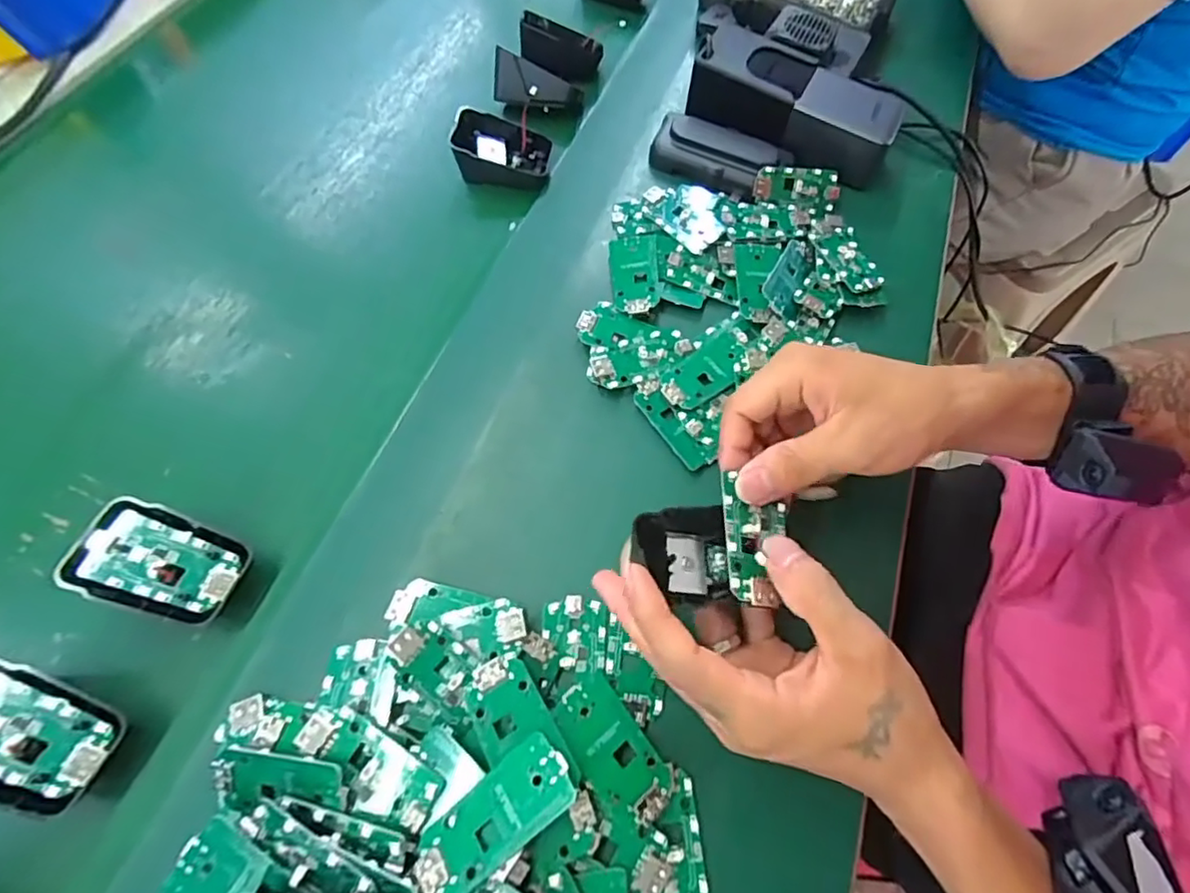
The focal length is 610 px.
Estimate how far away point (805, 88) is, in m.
0.443
